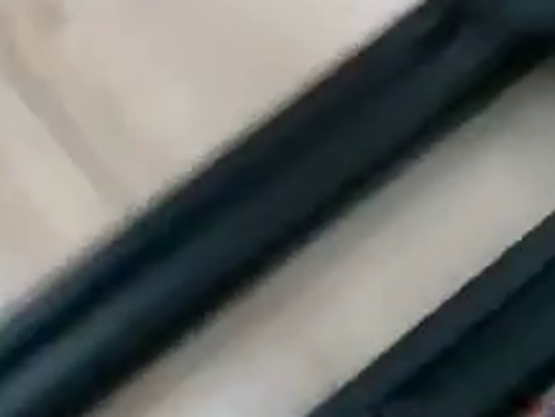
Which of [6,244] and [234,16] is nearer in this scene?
[6,244]

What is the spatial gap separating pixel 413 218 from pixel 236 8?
3.03 inches

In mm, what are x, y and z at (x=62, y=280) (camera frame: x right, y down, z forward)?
(-42, 14, 162)

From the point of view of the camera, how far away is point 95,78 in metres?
0.214

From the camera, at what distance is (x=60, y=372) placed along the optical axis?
0.154m

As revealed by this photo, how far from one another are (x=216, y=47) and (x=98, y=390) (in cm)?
9.3

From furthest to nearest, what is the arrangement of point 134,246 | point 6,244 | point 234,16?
point 234,16
point 6,244
point 134,246

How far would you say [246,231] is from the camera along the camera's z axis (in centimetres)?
16.4

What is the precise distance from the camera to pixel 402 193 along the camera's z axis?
179 millimetres

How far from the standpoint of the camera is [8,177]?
0.203 m

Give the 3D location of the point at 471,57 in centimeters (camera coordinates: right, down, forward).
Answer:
(4.0, -3.1, 17.4)

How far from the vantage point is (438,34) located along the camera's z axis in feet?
0.580

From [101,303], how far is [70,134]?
0.198 feet

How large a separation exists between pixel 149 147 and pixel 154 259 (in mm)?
44

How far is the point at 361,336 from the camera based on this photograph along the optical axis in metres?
0.164

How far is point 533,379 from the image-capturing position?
14.0 cm

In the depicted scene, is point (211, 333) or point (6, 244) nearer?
point (211, 333)

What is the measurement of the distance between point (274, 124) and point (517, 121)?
5.4 cm

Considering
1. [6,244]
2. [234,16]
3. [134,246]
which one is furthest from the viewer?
[234,16]

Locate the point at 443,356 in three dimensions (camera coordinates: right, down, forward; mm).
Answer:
(29, 26, 141)

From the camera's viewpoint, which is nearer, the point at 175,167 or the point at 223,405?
the point at 223,405

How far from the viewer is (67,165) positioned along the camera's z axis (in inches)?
7.94

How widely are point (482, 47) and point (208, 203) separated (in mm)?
65
